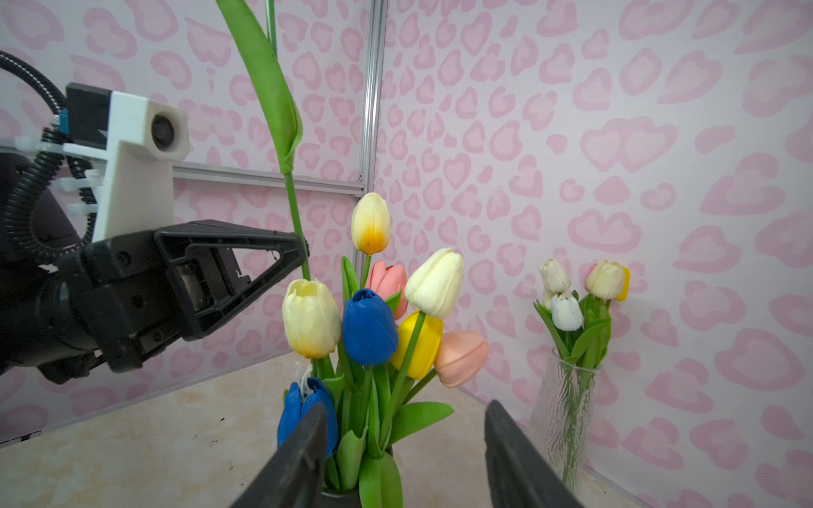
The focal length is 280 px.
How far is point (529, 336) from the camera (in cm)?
56.0
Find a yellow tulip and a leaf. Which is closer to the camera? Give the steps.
Yellow tulip: pixel (371, 212), depth ≈ 21.7 cm
Leaf: pixel (277, 104), depth ≈ 16.0 cm
Depths: 16.0 < 21.7
Closer to the camera: leaf
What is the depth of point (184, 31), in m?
0.52
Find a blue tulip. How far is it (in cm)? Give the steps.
Position in the image: (368, 325)
Edges: (342, 327), (396, 327)
Span in the image = 396 - 342 = 54 px
Real span ≈ 3.2 cm
Depth = focal length * real span / span in the image = 280 * 3.2 / 54 = 16.6 cm
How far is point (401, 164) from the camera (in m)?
0.77
